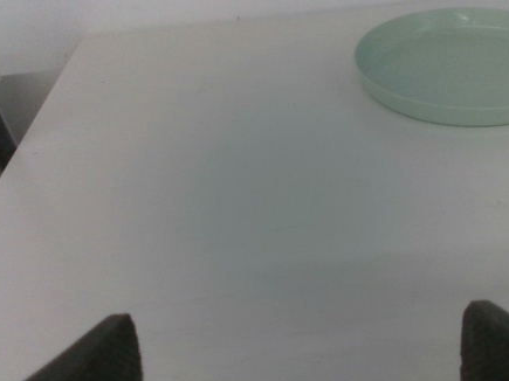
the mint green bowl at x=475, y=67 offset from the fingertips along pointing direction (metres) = 0.361
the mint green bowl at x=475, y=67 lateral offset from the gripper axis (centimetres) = right by 15.6
